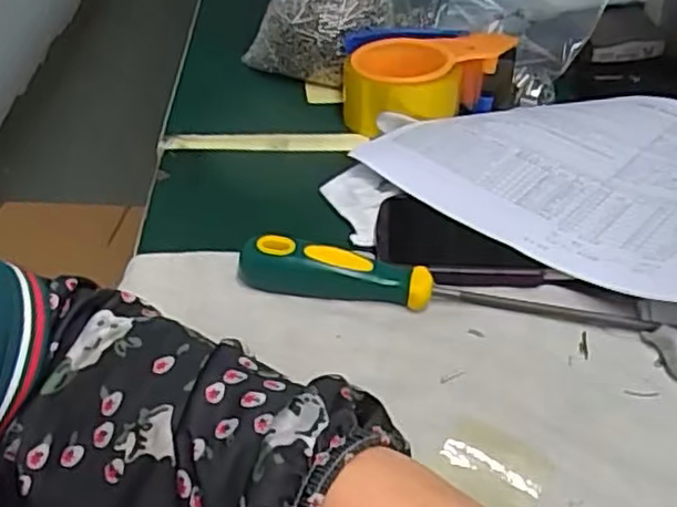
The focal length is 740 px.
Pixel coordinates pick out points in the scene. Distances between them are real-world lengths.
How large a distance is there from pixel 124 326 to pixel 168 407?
43 millimetres

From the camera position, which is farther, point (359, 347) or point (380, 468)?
point (359, 347)

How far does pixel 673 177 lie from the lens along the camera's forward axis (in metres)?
0.464

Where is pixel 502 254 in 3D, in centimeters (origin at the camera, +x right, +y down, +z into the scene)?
(9.6, 0.0, 42.9)

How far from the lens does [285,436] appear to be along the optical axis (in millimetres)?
247

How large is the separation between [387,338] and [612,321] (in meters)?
0.126

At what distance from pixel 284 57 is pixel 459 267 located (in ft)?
0.996

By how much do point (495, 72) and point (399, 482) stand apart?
427mm

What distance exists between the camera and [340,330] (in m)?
0.393

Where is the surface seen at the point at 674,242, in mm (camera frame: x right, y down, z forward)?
(188, -6, 413)

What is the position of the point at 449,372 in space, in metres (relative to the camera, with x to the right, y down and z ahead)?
(0.056, 0.060, 0.369)

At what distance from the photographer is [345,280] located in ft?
1.334

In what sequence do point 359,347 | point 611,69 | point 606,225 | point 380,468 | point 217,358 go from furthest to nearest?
point 611,69
point 606,225
point 359,347
point 217,358
point 380,468

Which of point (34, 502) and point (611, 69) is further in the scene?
point (611, 69)

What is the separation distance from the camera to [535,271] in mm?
422

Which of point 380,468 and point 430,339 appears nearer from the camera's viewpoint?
point 380,468

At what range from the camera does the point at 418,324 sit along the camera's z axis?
39.7 centimetres

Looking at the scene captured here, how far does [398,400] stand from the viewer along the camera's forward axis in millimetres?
352

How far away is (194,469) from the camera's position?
24.9 centimetres

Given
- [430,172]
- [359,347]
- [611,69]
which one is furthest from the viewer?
[611,69]

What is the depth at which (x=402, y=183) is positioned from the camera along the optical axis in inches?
19.00

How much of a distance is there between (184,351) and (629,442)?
0.683ft

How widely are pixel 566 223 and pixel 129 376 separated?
0.282 meters
